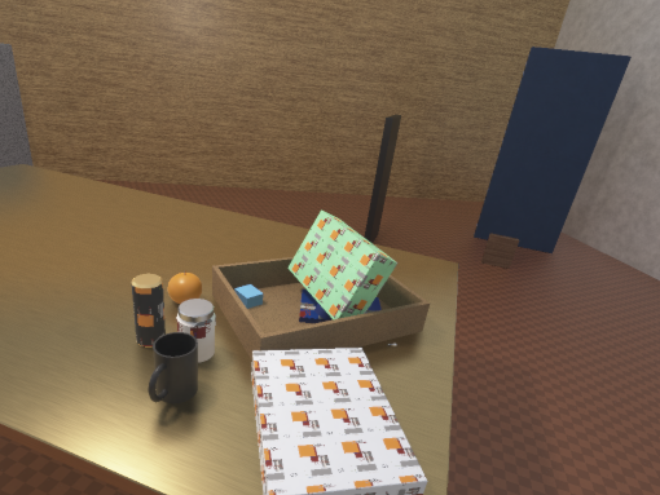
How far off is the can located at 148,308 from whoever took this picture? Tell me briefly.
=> Approximately 71.9 centimetres.
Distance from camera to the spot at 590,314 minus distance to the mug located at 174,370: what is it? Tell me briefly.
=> by 189.9 centimetres
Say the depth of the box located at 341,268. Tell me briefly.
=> Roughly 86.3 centimetres from the viewpoint.
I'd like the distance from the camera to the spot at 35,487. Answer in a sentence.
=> It's roughly 105.6 centimetres from the lens.
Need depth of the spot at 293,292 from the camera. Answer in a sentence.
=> I'd say 102.0 centimetres.
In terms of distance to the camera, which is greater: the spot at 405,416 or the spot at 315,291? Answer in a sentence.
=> It's the spot at 315,291.
